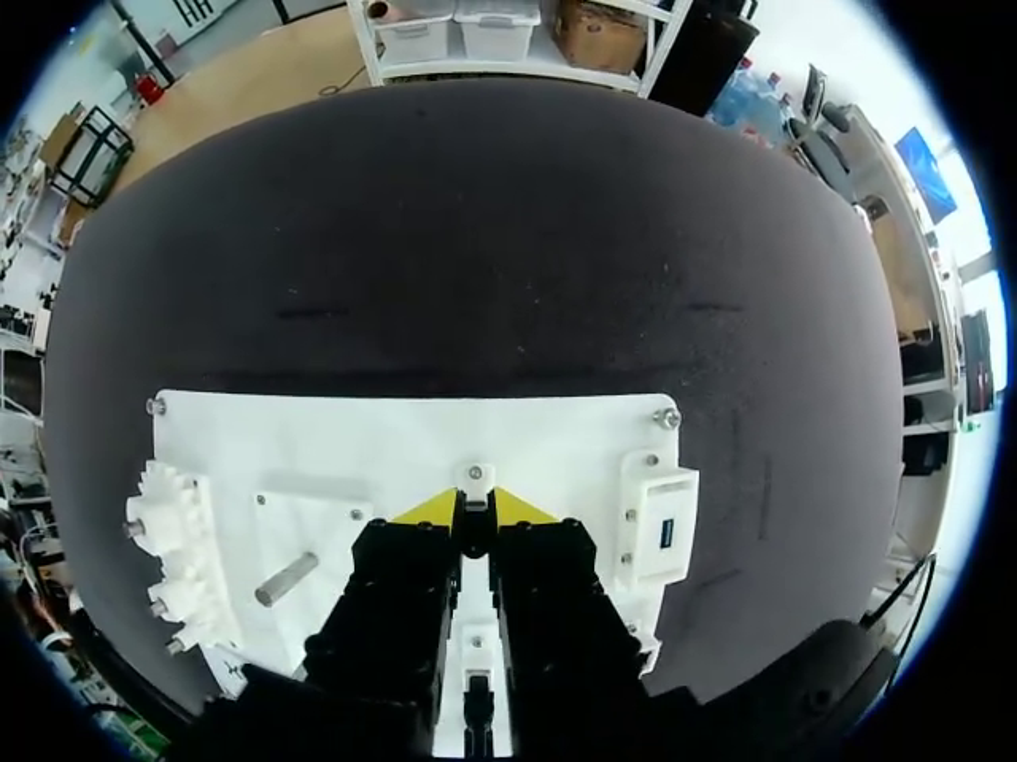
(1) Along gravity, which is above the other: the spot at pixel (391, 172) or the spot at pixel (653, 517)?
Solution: the spot at pixel (653, 517)
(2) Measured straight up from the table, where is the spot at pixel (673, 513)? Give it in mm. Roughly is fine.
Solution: 29 mm
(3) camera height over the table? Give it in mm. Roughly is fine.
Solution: 144 mm
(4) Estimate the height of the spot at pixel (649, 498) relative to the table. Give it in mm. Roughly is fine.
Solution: 28 mm
